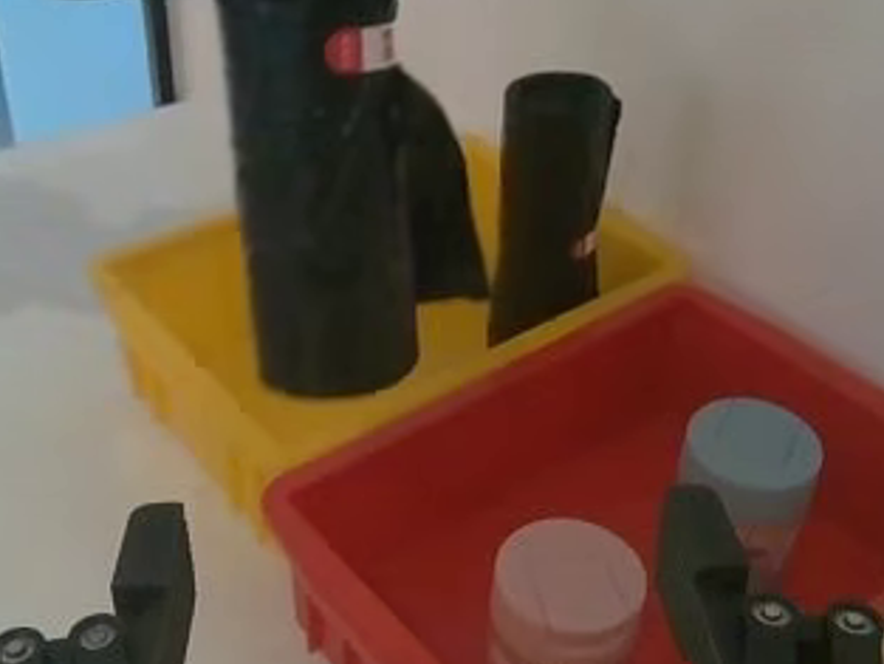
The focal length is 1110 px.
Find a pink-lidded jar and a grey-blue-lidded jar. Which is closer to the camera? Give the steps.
Pink-lidded jar: pixel (566, 603), depth ~ 35.0 cm
Grey-blue-lidded jar: pixel (749, 447), depth ~ 40.8 cm
Comparison: 35.0 < 40.8
Answer: pink-lidded jar
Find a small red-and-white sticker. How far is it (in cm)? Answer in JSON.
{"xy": [360, 52], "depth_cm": 26.5}
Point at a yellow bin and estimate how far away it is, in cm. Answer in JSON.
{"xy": [179, 292], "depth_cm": 56.0}
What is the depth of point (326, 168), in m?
0.27
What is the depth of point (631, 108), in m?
0.55
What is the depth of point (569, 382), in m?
0.49
